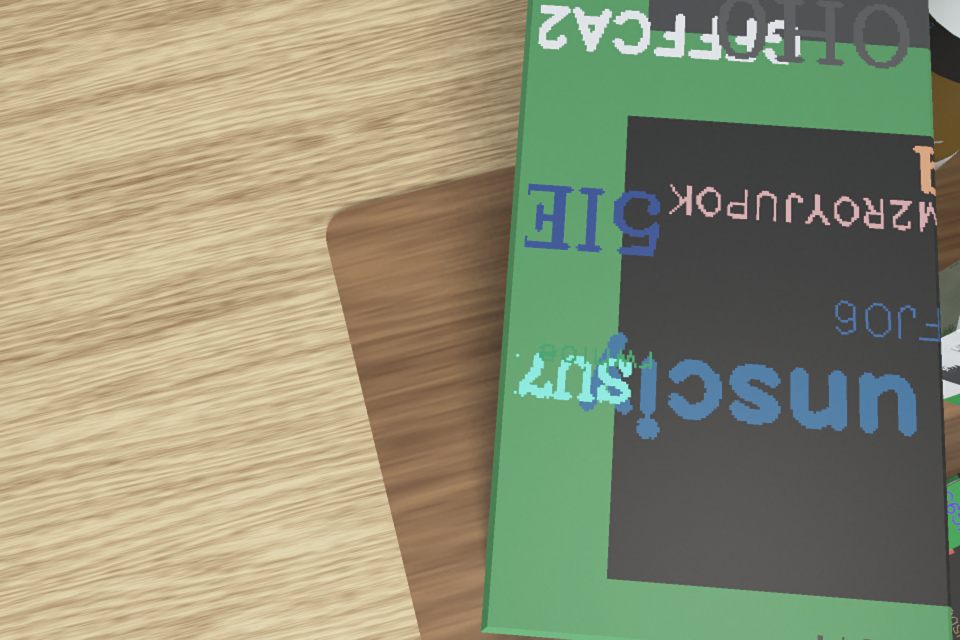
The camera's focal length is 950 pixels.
Input: Tell me: the surface at (181, 297) or the surface at (837, 123), which is nearer the camera?
Output: The surface at (837, 123)
Input: Say whether the surface at (547, 353) is located less than 8 inches from the camera that shot this.
Output: Yes
Input: The surface at (854, 300) or the surface at (941, 97), which one's closer?
Output: The surface at (854, 300)
Input: Give me the range from the camera to the surface at (751, 257). (Unit: inches)
Output: 5 inches
Input: please estimate depth for the surface at (676, 147)
(Unit: inches)
Output: 5 inches
Input: How far is the surface at (751, 257) to the surface at (181, 297), in inches?
Output: 11 inches
Input: Straight-line distance, the surface at (837, 123) to the surface at (547, 353), in inches?
Output: 2 inches
